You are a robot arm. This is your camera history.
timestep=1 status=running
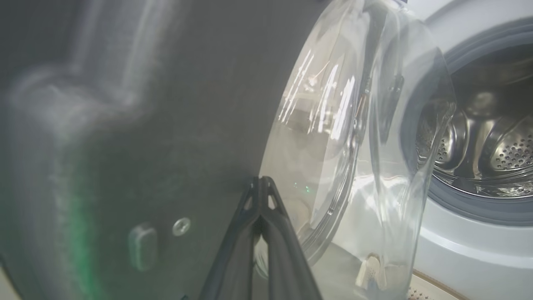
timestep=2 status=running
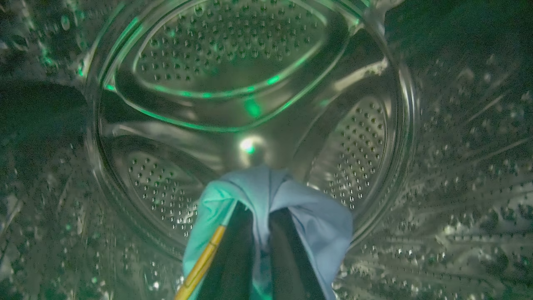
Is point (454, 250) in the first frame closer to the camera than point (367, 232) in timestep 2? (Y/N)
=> N.
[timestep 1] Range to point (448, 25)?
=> Approx. 0.316 m.
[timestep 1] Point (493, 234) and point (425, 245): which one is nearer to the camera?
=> Point (493, 234).
